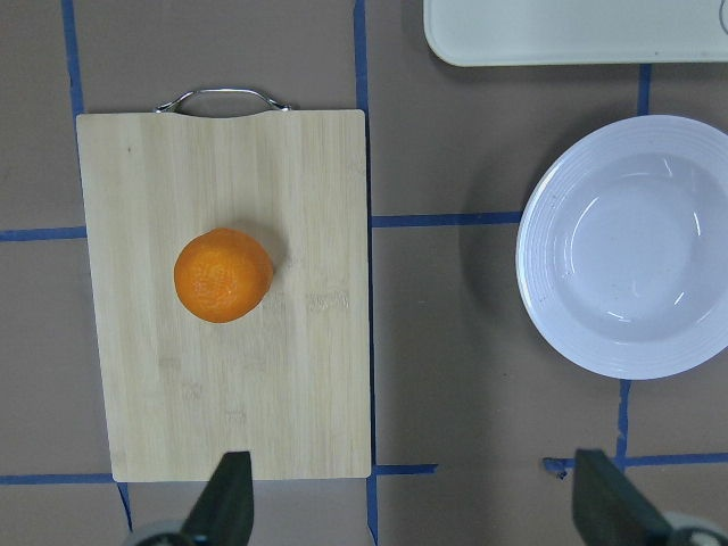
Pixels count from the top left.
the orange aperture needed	0.073 m
